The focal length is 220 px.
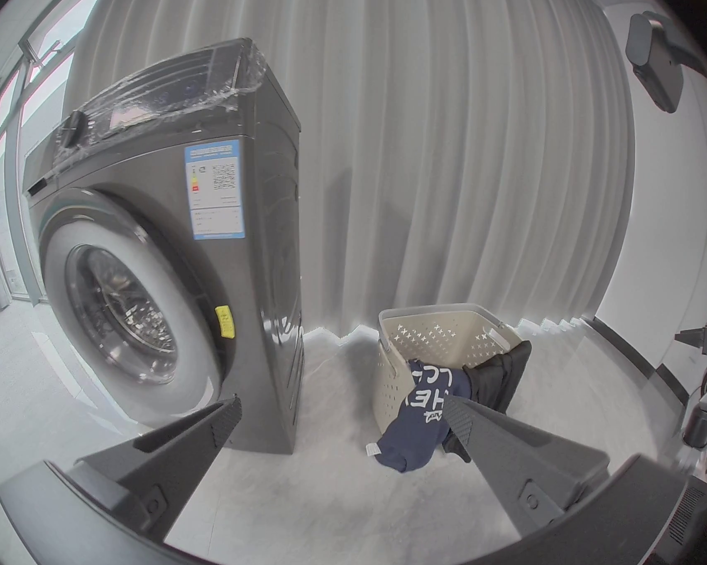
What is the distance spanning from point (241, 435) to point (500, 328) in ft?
2.520

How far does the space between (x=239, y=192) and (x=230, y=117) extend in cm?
8.3

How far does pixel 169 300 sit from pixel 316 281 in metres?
0.698

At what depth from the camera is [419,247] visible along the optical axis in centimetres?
84.5

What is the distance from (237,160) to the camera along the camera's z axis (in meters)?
0.193

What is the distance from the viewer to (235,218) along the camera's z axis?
21.9cm

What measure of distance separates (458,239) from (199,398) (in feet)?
3.160

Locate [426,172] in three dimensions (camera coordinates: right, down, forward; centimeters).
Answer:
(26.0, -38.7, 70.2)

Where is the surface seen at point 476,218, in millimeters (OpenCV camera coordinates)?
(537, -280, 858)

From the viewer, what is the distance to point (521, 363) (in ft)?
1.428

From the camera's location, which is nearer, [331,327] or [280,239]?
[280,239]

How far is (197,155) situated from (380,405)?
689 millimetres

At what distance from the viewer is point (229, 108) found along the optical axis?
6.39 inches

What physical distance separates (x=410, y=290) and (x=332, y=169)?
57.7 centimetres

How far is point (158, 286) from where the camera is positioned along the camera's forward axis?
208 mm

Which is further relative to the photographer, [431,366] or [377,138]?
[377,138]

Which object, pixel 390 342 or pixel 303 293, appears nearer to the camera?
pixel 390 342

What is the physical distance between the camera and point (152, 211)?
19.8 cm

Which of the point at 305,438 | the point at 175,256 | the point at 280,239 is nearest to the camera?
the point at 175,256

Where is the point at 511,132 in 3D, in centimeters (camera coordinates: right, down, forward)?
(64.6, -61.1, 65.8)

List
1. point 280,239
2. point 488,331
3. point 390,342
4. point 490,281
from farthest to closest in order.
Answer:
point 490,281 > point 488,331 > point 390,342 > point 280,239

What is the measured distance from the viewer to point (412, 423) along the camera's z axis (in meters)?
0.362

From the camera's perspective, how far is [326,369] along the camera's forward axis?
32.19 inches
